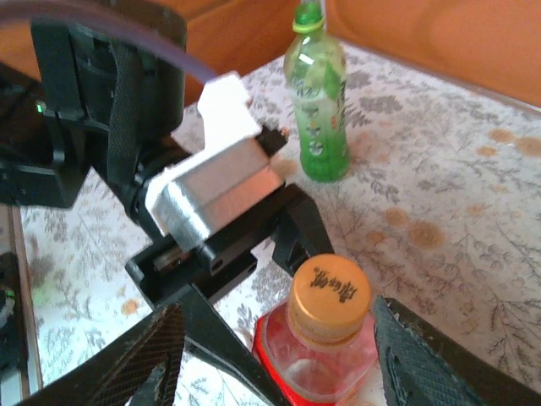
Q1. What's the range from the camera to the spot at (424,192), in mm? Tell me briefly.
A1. The camera is 415 mm from the spot at (424,192).

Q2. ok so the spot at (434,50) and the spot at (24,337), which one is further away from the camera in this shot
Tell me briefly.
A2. The spot at (434,50) is more distant.

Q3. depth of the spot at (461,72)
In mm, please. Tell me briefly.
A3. I'd say 567 mm.

